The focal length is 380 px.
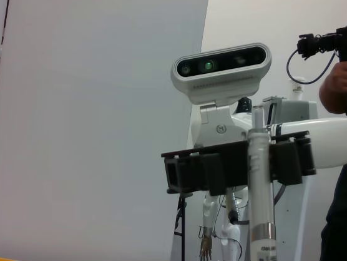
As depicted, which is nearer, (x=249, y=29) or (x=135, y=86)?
(x=135, y=86)

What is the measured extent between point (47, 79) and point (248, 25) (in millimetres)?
2096

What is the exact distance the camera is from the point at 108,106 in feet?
2.54

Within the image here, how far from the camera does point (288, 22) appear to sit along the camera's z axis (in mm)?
2629

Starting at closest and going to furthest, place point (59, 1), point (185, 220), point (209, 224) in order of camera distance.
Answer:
point (59, 1), point (209, 224), point (185, 220)

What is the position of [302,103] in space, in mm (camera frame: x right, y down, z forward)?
(656, -137, 1962)

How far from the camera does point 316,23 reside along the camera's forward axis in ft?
8.65

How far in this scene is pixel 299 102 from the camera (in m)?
1.97

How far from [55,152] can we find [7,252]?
22.5 cm

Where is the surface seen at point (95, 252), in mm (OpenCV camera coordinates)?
(-159, 249, 779)

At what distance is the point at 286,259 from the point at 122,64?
63.12 inches

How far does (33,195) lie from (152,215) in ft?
0.81

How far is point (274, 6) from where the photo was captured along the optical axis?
103.42 inches

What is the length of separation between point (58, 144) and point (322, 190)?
7.929 ft

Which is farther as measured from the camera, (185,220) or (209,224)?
(185,220)

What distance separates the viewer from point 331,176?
2.76 metres

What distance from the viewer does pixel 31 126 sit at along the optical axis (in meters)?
0.77

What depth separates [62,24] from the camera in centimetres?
77.0

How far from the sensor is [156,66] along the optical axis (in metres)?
0.77

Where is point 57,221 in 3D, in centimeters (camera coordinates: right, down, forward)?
(-23.6, 18.5, 77.6)

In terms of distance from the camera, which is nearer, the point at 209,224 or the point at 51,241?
the point at 51,241

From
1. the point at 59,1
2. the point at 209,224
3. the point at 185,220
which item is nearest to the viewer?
the point at 59,1

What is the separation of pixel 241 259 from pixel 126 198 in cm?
144.4
